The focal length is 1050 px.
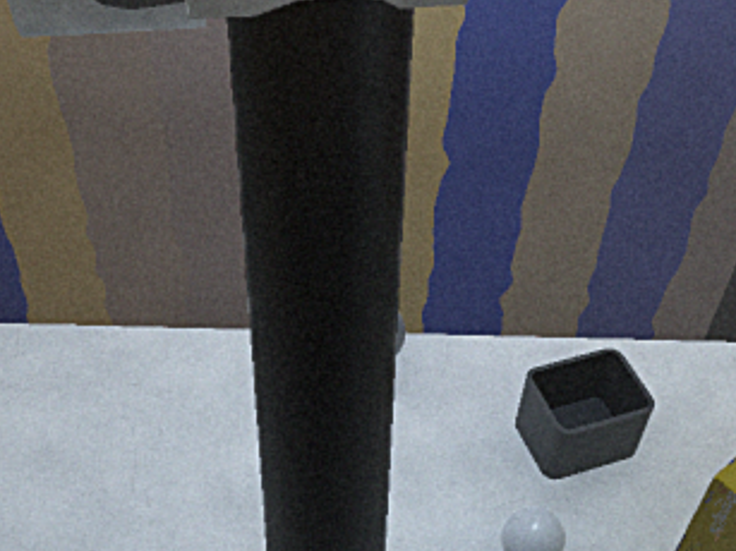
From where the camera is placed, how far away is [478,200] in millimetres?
1425

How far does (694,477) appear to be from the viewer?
0.979m

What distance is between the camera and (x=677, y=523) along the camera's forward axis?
3.089ft

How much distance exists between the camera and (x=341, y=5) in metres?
0.389

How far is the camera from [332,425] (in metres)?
0.521

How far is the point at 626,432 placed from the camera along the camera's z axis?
954 mm

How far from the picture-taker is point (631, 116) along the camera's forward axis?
1330mm

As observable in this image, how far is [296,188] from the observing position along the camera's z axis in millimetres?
436

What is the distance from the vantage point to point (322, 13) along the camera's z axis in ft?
1.280
